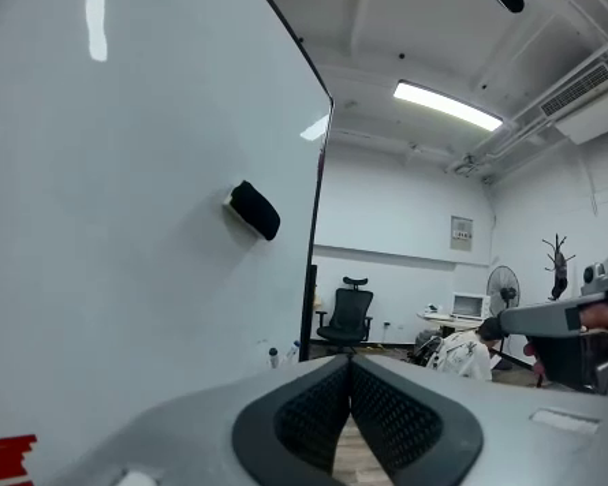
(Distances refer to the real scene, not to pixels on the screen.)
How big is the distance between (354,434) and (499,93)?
13.034 feet

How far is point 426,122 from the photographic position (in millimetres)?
2464

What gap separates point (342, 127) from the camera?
113.59 inches

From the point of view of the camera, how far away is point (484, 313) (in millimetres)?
1656

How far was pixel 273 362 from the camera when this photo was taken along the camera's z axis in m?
0.466

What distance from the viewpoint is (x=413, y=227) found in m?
2.963

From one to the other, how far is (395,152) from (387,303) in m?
2.499

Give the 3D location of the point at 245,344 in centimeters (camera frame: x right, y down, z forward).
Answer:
(-12.5, 20.4, 39.5)

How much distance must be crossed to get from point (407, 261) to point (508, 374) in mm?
2218

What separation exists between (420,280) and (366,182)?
180.2 cm

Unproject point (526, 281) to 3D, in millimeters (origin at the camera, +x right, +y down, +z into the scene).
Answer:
(3187, 528, 1888)

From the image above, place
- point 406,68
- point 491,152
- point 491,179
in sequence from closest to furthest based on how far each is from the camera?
point 406,68 → point 491,152 → point 491,179

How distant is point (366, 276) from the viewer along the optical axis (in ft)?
9.683

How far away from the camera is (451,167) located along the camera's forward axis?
286.9 centimetres

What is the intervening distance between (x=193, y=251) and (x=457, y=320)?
240.7 centimetres

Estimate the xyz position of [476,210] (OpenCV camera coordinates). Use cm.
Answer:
(303.0, -64.0, 287.8)

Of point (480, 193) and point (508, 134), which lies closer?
point (508, 134)

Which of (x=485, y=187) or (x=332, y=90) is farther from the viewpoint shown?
(x=485, y=187)

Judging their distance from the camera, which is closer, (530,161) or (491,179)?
(530,161)

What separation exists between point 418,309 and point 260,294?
315.9 centimetres

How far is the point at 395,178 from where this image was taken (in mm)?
3088

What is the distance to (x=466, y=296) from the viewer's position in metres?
1.839

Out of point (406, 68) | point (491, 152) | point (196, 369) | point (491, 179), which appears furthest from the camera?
point (491, 179)
